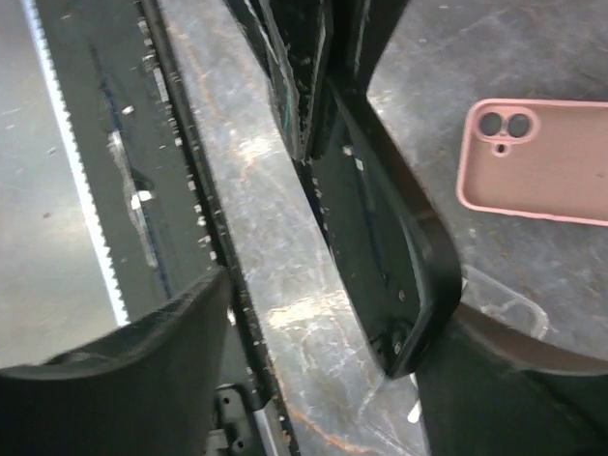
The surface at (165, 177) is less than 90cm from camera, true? yes
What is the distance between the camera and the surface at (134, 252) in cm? 40.1cm
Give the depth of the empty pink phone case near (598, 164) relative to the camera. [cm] 26.0cm
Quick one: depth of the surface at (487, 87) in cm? 28.3cm
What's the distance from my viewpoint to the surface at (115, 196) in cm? 40.5cm
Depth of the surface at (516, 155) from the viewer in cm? 27.7cm
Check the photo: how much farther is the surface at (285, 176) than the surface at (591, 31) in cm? 8.4cm
